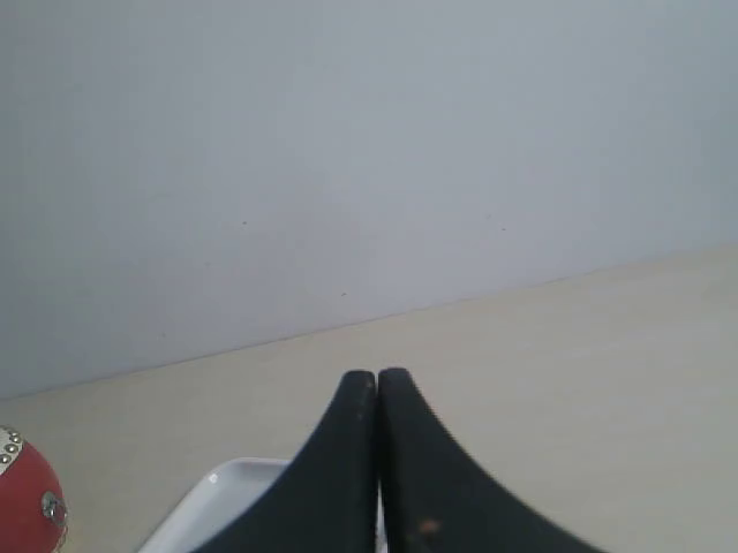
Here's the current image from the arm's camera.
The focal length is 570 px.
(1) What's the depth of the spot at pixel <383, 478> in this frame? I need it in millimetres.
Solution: 101 mm
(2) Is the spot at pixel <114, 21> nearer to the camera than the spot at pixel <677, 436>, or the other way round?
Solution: The spot at pixel <677, 436>
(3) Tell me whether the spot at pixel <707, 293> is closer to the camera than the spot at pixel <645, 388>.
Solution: No
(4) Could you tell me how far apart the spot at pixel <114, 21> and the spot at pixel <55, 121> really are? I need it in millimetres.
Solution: 130 mm
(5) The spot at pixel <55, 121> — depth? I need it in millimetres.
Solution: 622 mm
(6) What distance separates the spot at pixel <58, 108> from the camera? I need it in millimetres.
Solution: 616 mm
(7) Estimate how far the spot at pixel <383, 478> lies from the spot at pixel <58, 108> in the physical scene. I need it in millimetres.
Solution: 645 mm
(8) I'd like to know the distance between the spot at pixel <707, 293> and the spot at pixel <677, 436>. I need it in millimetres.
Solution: 243 mm
